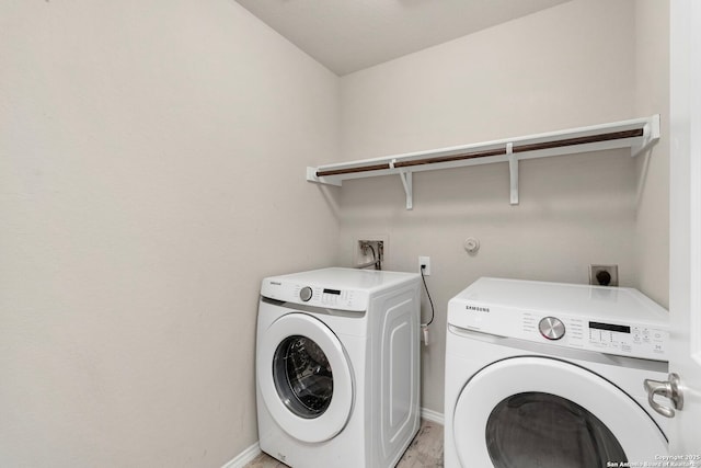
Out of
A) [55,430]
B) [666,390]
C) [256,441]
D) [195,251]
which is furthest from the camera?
[256,441]

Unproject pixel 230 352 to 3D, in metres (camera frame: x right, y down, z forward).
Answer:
(-0.59, 0.58, 1.50)

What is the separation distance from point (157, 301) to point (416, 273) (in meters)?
1.35

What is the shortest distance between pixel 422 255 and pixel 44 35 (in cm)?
188

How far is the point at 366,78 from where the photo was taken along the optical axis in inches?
86.0

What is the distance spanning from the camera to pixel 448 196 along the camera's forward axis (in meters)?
1.86

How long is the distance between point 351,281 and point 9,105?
4.36 feet

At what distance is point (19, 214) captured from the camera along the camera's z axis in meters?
0.91

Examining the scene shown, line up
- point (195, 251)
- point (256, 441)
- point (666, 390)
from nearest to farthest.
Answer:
point (666, 390) → point (195, 251) → point (256, 441)

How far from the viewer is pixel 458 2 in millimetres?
1547

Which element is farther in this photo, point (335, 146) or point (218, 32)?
point (335, 146)

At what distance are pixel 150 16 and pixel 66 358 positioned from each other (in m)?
1.29

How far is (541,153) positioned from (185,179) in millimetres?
1673

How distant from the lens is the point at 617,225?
1433mm

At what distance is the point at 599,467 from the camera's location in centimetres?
91

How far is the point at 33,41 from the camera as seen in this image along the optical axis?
3.05 ft

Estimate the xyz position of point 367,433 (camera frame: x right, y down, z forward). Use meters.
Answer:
(0.07, 0.83, 1.27)

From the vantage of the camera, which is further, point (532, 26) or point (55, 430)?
point (532, 26)

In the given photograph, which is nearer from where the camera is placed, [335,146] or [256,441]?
[256,441]

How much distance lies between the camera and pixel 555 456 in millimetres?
974

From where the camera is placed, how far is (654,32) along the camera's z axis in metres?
1.13

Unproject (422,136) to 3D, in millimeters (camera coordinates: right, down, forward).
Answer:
(461, -627, 1957)

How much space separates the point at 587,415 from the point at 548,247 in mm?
886
